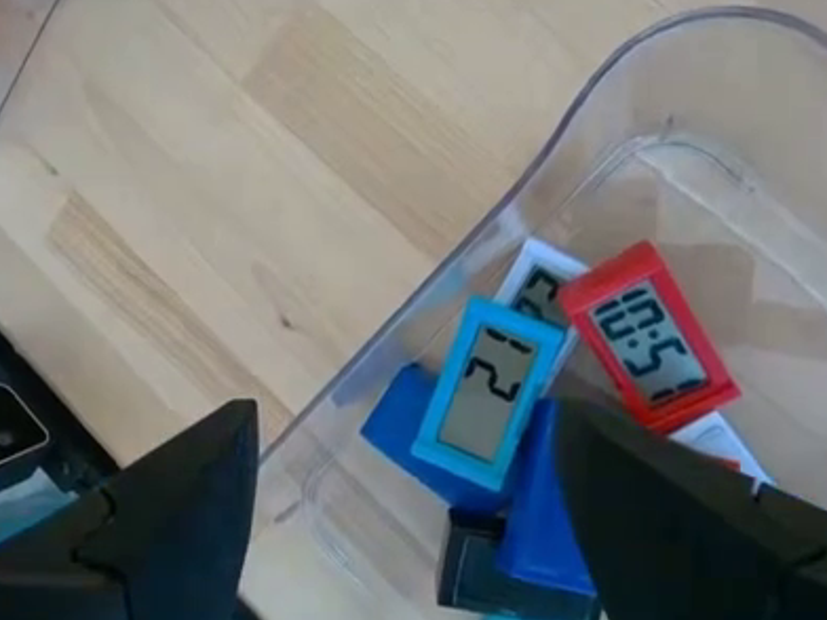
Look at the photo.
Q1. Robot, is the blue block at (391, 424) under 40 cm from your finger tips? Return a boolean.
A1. true

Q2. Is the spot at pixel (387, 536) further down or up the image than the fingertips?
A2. down

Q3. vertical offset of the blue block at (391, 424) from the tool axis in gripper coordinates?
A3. down 8.3 cm

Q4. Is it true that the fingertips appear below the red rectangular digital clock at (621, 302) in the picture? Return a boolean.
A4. true

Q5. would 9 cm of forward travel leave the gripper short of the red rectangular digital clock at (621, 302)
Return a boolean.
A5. true

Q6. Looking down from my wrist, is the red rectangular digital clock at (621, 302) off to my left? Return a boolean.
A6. false

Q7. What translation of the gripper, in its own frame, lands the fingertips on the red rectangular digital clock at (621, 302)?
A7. right 7.9 cm, down 2.1 cm, forward 11.7 cm

